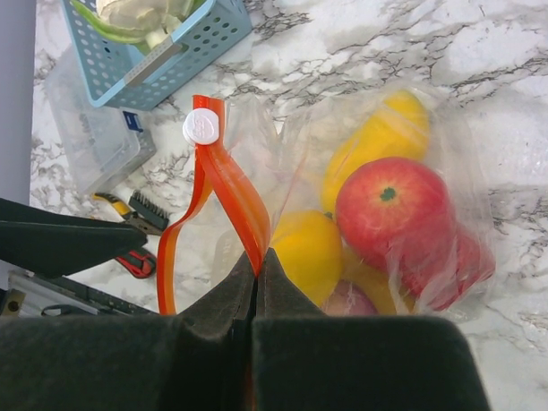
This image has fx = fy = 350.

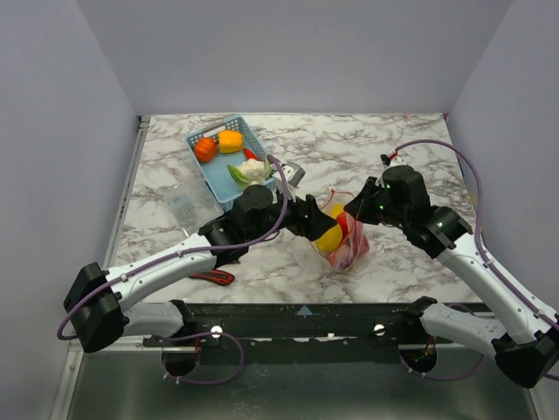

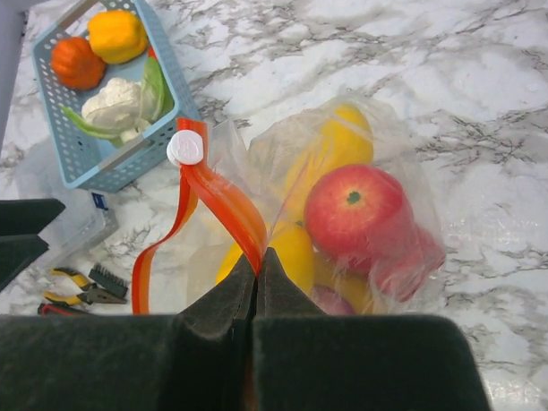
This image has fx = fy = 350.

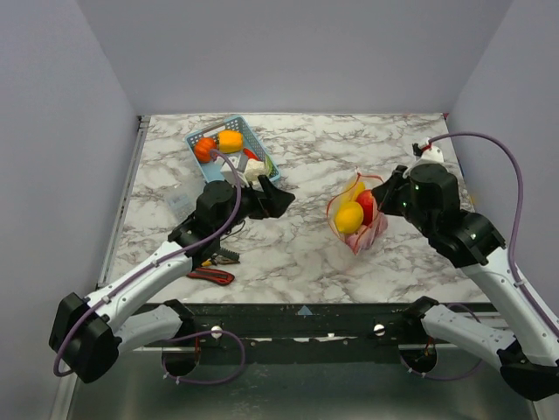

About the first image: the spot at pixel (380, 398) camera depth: 2.9 centimeters
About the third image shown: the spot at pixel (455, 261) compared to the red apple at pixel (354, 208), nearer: the red apple at pixel (354, 208)
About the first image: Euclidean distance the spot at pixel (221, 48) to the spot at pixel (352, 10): 15.4 centimeters
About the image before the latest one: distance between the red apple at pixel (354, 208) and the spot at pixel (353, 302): 7.4 centimeters
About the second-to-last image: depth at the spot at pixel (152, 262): 51.0 centimeters
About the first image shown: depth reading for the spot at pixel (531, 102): 28.0 centimeters
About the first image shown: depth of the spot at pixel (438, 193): 21.0 centimeters
